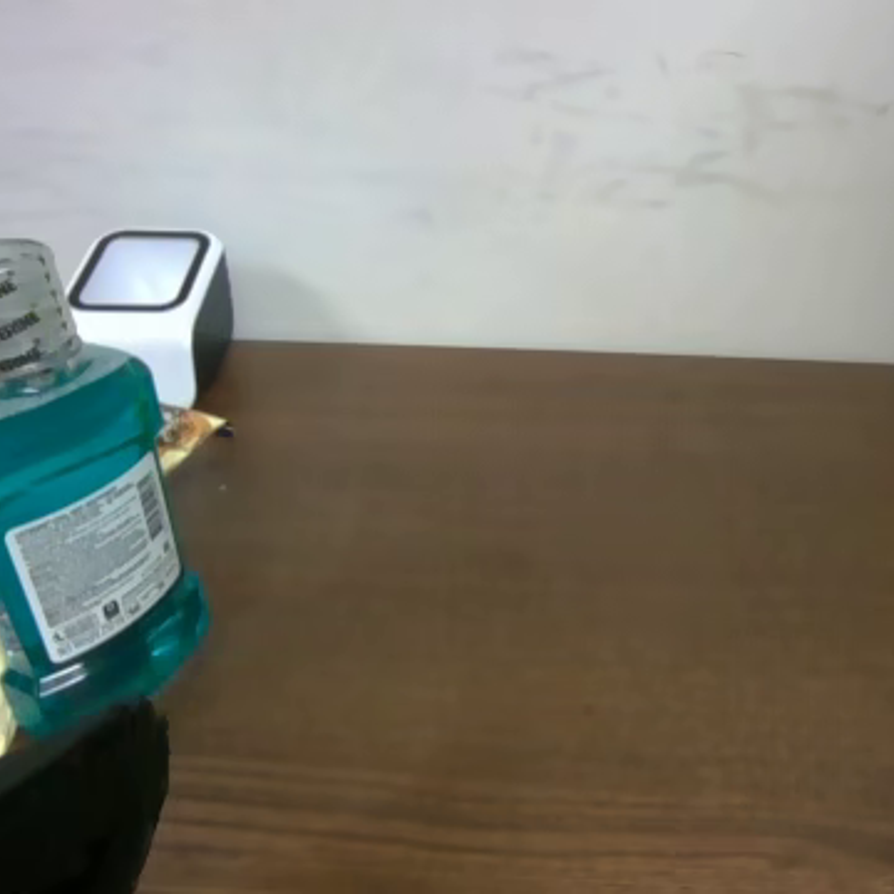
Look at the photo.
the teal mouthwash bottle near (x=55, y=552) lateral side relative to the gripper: left
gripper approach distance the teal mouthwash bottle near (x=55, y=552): 149mm
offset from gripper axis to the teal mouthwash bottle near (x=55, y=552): left: 161mm / down: 68mm
